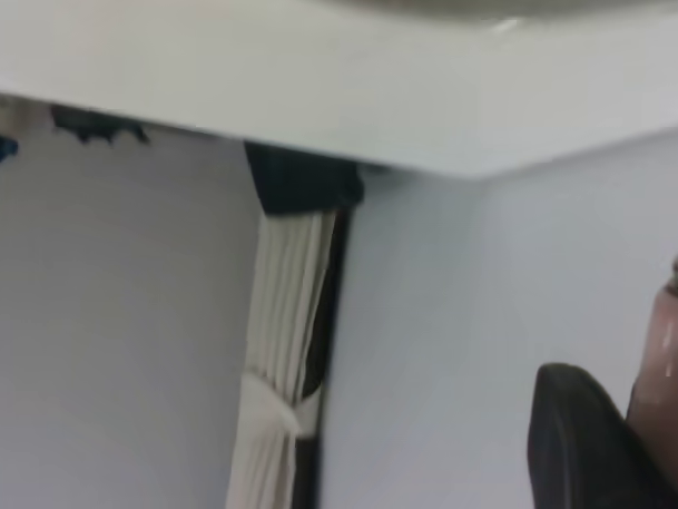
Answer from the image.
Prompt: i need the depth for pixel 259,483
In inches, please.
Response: About 51.5 in.

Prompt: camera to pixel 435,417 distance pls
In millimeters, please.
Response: About 813 mm.

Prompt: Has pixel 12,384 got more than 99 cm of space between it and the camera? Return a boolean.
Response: True

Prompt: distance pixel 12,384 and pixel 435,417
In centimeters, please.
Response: About 100.3 cm.

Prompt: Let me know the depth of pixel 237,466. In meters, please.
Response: About 1.351 m.

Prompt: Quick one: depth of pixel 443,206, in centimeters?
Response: About 84.7 cm.

